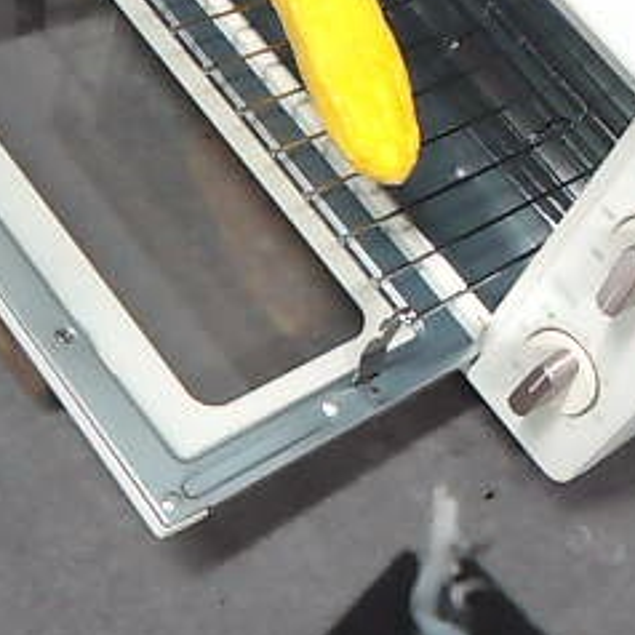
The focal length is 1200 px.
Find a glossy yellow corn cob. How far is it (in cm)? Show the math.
Pixel: (353, 70)
Endpoints: (297, 59), (387, 24)
Span in pixels = sqrt((387 - 297)^2 + (59 - 24)^2) = 97 px
True span ≈ 3.8 cm
Depth = focal length * true span / span in pixels = 1200 * 3.8 / 97 = 47.0 cm
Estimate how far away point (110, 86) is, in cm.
55.0
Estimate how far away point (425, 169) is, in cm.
56.3
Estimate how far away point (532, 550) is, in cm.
51.8
